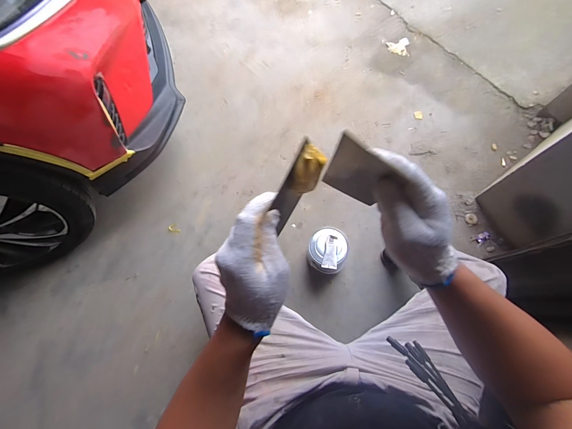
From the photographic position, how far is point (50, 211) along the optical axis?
0.940 m

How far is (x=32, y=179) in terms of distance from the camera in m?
0.833

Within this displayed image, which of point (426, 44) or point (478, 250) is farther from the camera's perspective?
point (426, 44)

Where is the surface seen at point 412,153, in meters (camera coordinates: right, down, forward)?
(0.631, -0.303, 1.324)

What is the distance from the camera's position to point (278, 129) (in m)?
1.387

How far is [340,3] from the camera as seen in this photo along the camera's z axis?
5.747 ft

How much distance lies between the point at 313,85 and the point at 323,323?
4.057 feet

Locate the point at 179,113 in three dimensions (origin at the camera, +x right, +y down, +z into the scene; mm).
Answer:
(-459, -437, 1143)

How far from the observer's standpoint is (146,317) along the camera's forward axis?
1.107 m

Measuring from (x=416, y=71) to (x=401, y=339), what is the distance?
60.32 inches

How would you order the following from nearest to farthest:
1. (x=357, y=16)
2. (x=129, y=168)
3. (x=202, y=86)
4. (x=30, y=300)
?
(x=129, y=168), (x=30, y=300), (x=202, y=86), (x=357, y=16)

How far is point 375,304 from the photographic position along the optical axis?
1.058m

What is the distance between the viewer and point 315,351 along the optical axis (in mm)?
551

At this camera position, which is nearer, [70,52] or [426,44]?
[70,52]

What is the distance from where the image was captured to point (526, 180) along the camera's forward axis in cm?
96.8

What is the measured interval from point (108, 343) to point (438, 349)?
3.789 ft

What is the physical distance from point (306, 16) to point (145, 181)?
1.472 m

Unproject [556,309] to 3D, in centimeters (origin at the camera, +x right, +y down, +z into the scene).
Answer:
(75.5, 26.7, 74.2)

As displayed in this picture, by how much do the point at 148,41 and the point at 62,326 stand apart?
1.260 metres

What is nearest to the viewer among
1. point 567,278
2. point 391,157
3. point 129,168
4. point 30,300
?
point 391,157

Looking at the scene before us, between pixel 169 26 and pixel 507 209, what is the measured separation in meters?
2.206

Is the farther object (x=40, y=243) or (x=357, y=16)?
(x=357, y=16)

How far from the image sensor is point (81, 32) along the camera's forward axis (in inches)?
28.33
